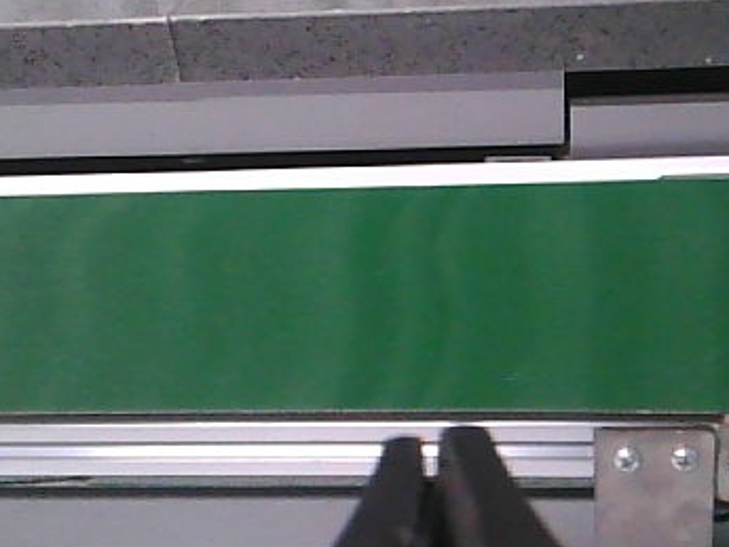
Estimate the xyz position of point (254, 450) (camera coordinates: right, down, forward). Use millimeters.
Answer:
(-32, 52, 312)

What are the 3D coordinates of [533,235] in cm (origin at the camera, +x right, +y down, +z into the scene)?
(6.3, -1.4, 38.5)

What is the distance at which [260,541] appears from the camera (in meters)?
0.365

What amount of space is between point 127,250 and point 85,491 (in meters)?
0.094

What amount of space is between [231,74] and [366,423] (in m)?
0.341

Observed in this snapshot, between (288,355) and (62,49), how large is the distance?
34.2cm

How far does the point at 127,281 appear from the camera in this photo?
0.384 m

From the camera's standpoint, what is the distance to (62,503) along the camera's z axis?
1.284 feet

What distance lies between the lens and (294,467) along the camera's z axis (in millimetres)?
313

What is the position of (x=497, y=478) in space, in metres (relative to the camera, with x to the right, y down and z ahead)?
(0.013, 0.020, 0.101)

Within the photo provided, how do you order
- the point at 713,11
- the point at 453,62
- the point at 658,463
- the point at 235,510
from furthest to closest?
1. the point at 453,62
2. the point at 713,11
3. the point at 235,510
4. the point at 658,463

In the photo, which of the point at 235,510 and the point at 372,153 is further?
the point at 372,153

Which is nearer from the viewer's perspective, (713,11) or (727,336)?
(727,336)

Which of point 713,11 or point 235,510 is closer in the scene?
point 235,510

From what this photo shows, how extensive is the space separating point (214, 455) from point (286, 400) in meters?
0.027

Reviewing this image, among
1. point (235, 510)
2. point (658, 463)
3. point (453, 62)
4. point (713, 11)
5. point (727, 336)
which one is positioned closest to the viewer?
point (658, 463)

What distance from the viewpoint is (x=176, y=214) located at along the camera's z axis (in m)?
0.428

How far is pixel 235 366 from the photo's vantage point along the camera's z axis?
331mm

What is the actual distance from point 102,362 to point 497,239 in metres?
0.146

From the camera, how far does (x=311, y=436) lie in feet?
1.007

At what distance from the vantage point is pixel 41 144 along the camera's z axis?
0.651m

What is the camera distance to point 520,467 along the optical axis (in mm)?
302

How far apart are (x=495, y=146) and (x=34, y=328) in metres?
0.329
